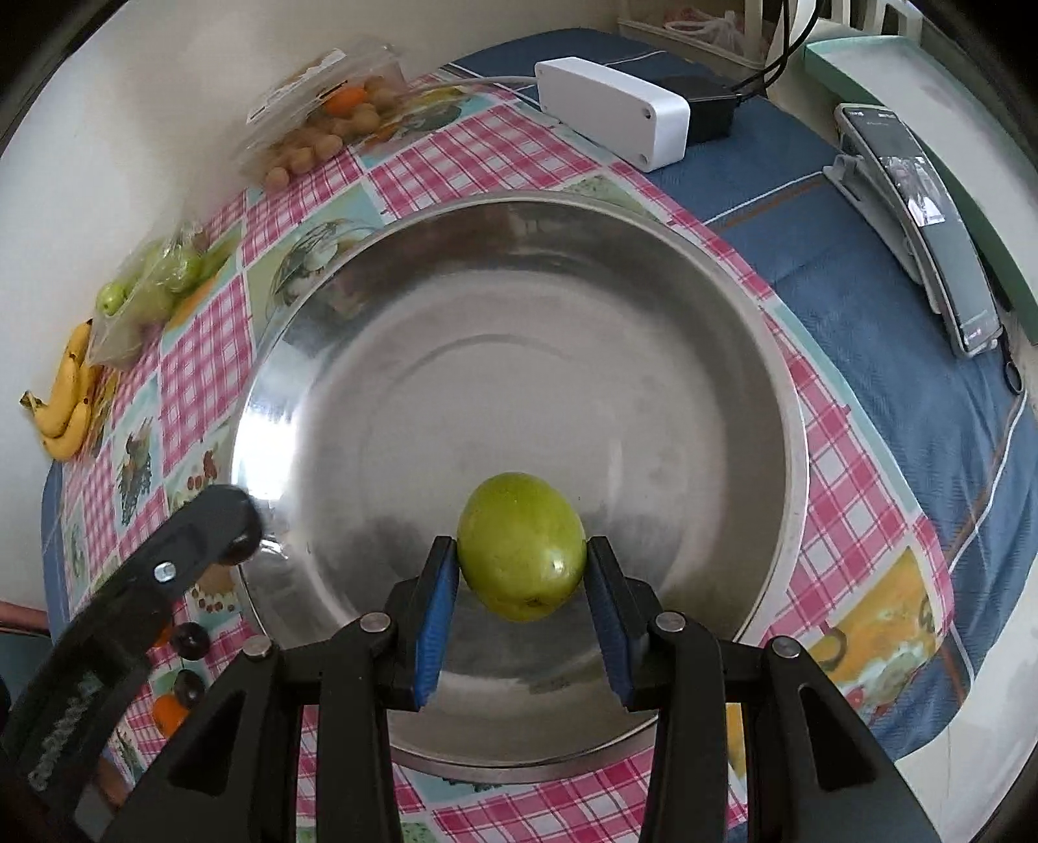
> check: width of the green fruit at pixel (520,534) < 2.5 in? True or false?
True
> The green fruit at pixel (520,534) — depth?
About 4.1 in
